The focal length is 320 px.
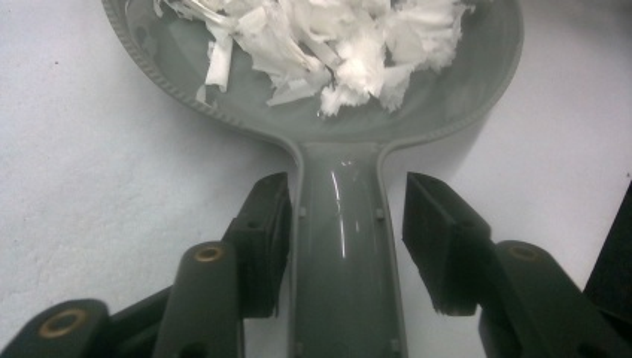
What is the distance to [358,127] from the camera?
0.418 feet

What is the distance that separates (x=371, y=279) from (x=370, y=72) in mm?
82

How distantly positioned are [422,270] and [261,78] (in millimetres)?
94

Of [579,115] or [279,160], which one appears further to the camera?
[579,115]

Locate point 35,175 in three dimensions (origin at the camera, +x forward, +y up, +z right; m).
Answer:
(0.117, 0.001, -0.103)

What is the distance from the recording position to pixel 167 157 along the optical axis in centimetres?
12.7

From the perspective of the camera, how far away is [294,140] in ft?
0.343

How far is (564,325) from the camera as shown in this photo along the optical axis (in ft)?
0.164

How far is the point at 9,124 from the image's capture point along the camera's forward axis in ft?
0.401

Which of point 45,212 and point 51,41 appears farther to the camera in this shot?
point 51,41

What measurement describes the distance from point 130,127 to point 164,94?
0.019 metres

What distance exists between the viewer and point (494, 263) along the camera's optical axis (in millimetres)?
65

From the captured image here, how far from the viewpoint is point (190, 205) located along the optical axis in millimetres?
121

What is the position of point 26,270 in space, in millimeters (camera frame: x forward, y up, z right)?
(106, -30, -96)

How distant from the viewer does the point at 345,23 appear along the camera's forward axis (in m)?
0.130

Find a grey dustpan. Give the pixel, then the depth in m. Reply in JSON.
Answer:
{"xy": [343, 149], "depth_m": 0.099}

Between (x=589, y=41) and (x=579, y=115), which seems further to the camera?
(x=589, y=41)
